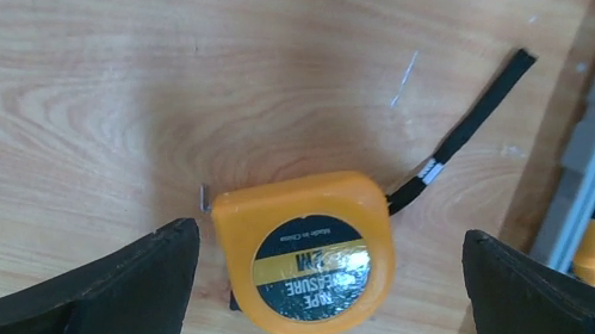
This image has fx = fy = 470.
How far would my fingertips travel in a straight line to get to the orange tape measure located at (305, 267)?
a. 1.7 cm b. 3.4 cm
a.
